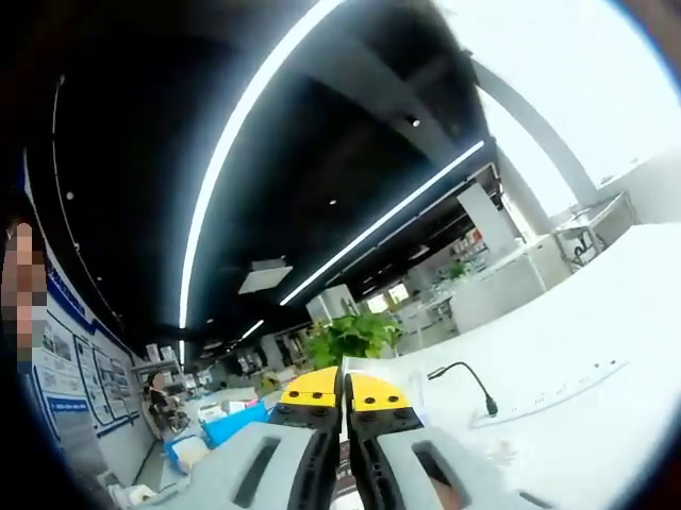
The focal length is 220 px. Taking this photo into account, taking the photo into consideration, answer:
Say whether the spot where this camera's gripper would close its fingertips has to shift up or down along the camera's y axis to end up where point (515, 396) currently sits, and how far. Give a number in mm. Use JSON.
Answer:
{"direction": "down", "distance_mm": 182}

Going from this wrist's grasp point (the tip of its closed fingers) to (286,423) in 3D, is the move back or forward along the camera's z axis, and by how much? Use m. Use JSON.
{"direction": "back", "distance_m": 0.070}

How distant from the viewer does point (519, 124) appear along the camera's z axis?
167.3 cm

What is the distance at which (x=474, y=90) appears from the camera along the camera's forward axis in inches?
79.05

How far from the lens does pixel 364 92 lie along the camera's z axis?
175.8 cm

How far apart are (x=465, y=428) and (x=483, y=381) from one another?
155mm

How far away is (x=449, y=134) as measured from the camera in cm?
270.8

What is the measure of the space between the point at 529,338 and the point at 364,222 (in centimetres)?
373.8

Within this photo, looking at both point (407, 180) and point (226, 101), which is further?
point (407, 180)

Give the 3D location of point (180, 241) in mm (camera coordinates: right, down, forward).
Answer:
(-2323, -276, 2350)

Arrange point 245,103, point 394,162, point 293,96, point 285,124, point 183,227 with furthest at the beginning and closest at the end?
point 394,162
point 183,227
point 285,124
point 293,96
point 245,103

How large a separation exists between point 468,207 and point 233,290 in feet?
18.113

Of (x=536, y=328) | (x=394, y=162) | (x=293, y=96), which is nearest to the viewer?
(x=536, y=328)

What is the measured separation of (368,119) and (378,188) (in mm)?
1314

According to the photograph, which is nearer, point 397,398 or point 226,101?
point 397,398

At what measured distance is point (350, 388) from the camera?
8.7 cm

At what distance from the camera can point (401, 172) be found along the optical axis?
3159 mm

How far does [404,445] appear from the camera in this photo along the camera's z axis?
0.047m

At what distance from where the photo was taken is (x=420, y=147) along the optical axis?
2787 mm

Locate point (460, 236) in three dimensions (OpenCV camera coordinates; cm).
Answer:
(264.5, -64.9, 519.5)

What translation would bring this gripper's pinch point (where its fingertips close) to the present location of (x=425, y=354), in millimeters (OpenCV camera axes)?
(291, 339, 749)

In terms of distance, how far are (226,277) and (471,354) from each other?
4.146 m

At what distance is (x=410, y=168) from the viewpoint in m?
3.142

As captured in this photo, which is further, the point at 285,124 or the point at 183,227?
the point at 183,227

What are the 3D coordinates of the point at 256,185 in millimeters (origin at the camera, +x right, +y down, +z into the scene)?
(-1114, -882, 2309)

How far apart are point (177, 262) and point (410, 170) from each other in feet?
12.581

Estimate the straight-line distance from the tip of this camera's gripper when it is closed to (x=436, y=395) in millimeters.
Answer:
472
